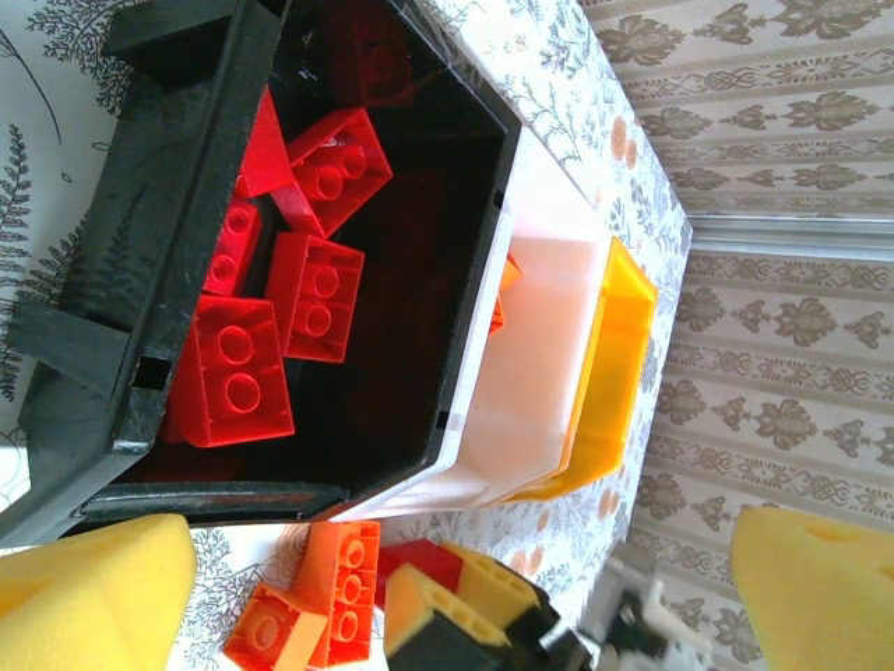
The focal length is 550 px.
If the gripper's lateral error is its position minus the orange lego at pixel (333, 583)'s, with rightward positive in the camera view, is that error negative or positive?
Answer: Positive.
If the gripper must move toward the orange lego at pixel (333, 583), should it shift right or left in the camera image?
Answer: Left.
